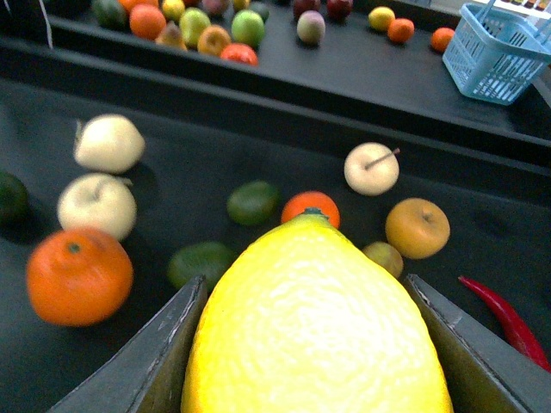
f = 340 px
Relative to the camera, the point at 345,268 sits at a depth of 7.6 centimeters.
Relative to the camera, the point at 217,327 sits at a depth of 7.0 centimeters.
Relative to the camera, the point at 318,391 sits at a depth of 6.0 centimeters.
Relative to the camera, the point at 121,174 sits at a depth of 53.1 centimeters.
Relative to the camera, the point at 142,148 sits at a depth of 55.4 centimeters.
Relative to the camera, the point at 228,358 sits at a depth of 6.5 centimeters.
